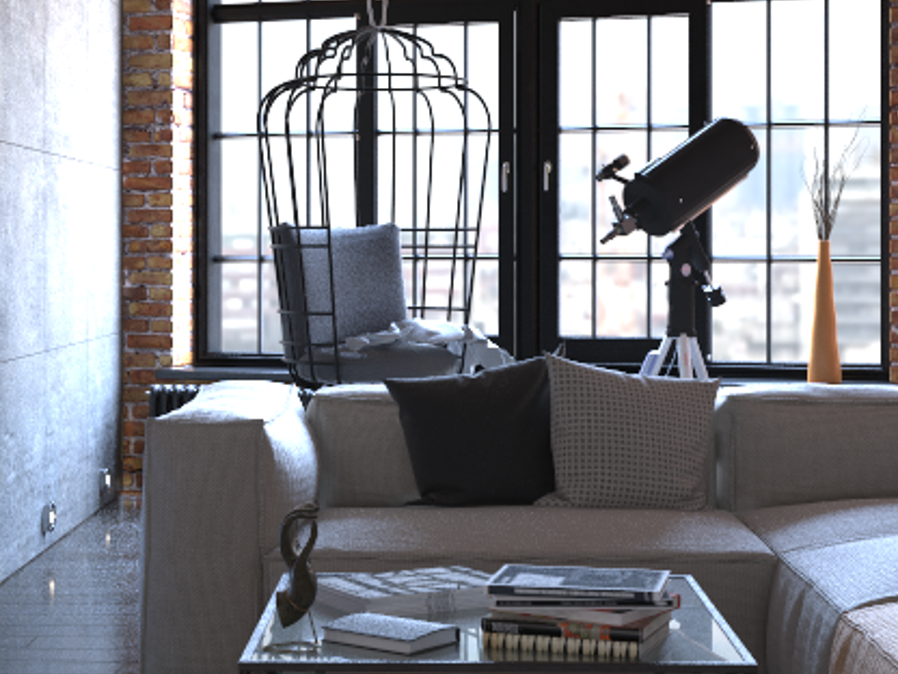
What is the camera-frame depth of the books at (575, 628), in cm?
296.9
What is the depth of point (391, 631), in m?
2.946
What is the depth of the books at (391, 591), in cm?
330.7
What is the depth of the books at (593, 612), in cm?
299.1
